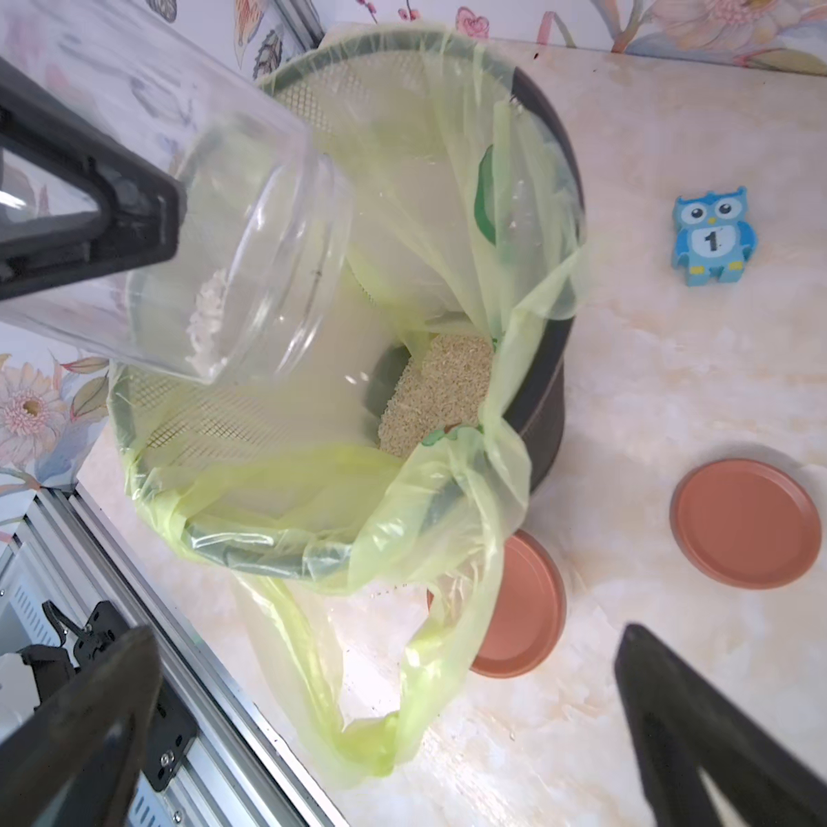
Q: The small blue owl toy, relative to the gripper: left side or right side?
A: right
Q: how far do I still have to push forward to be even with the small blue owl toy
No need to be exact.
A: 0.32 m
Q: In its own camera frame, must the tool tip rise or drop to point straight at the small blue owl toy?
A: up
